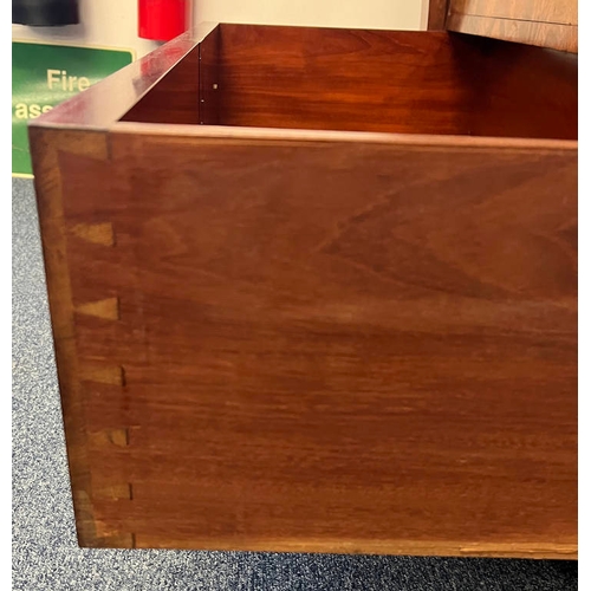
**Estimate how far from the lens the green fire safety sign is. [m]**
~1.359 m

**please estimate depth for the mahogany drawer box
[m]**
~0.536 m

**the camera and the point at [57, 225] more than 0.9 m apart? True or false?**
False

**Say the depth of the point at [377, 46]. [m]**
~0.914 m

